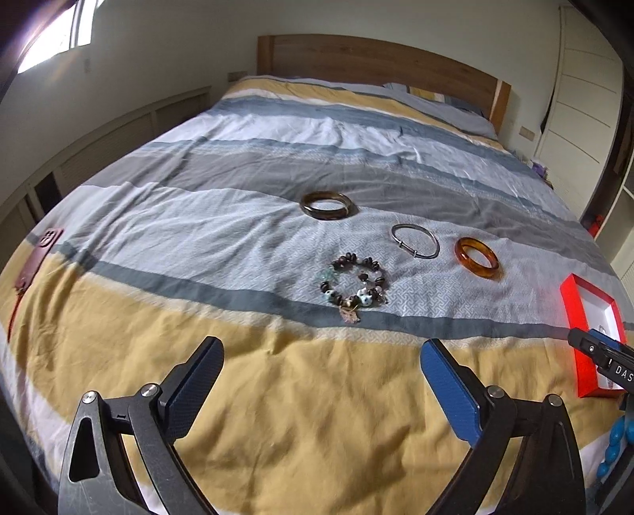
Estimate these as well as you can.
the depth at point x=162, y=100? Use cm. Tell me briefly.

Maybe 103.0 centimeters.

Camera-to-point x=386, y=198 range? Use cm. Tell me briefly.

37.3 centimeters, roughly.

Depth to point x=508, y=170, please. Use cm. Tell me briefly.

About 71.0 centimeters.

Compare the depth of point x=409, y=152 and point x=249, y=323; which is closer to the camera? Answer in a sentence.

That's point x=249, y=323.

